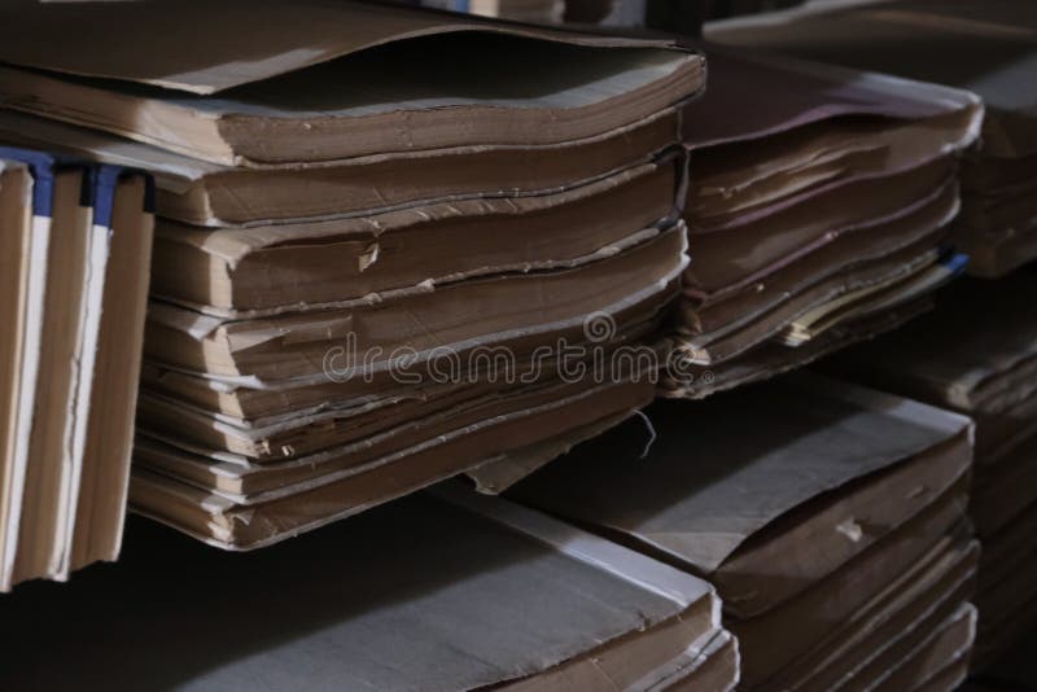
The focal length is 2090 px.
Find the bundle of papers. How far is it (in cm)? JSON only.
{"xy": [809, 213], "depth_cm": 142.9}
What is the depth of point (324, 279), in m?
1.114
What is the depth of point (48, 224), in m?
1.034
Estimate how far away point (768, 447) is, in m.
1.506
